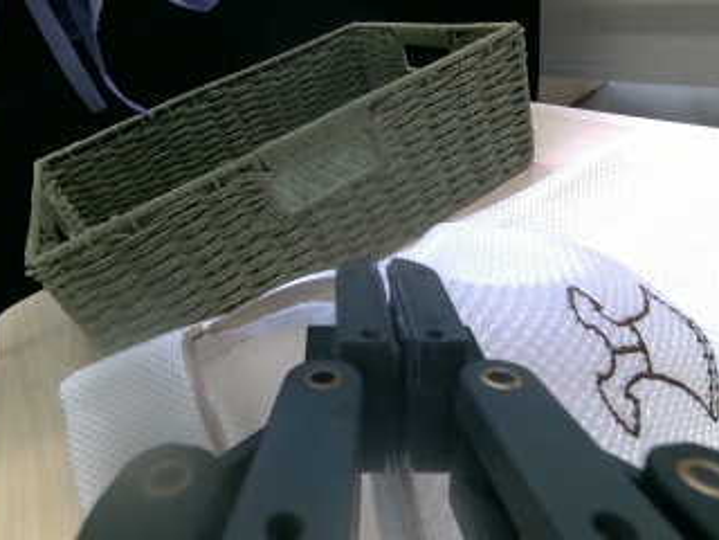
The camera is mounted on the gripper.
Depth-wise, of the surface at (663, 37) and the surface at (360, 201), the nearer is the surface at (360, 201).
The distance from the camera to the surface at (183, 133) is 51.2 cm.
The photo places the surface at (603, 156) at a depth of 38.6 cm.
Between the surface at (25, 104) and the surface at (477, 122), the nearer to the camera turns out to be the surface at (477, 122).
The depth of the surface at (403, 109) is 34.8 cm.
